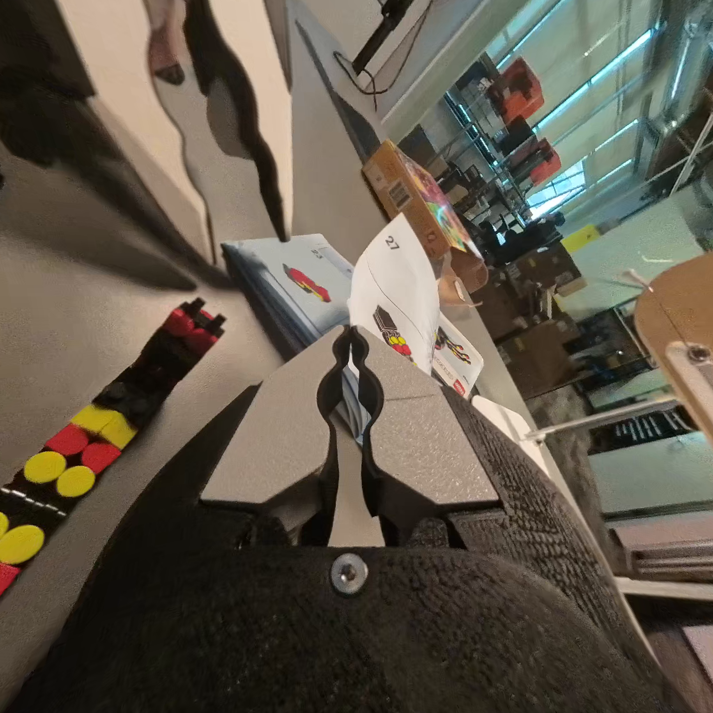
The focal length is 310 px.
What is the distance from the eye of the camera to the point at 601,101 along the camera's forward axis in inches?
175.33

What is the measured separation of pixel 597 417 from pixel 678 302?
4.70 inches

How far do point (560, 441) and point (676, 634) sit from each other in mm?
2075

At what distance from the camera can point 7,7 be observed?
0.145 meters

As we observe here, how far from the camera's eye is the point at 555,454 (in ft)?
10.091

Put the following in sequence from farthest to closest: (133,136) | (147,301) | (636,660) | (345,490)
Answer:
1. (345,490)
2. (147,301)
3. (133,136)
4. (636,660)

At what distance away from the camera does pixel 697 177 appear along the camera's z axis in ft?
15.158

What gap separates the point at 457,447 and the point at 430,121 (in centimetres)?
452.3

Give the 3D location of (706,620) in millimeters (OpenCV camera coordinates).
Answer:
(1903, 1439, 1738)

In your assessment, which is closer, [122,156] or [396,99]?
[122,156]

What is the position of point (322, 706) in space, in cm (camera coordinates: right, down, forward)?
(-0.4, 4.2, 3.8)

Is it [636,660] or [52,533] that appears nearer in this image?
[636,660]

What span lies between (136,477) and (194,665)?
81mm

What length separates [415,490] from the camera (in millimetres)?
67

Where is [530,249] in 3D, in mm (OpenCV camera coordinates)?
(1940, -1188, 3537)

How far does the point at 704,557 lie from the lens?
3.110 m

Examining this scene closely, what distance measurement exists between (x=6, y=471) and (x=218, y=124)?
0.577 ft

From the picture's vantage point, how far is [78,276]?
117 millimetres

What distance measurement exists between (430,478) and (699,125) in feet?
21.809

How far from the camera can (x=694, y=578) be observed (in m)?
1.873

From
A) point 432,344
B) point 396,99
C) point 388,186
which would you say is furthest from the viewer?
point 396,99

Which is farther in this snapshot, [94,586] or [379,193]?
[379,193]

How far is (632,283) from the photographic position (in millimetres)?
5011
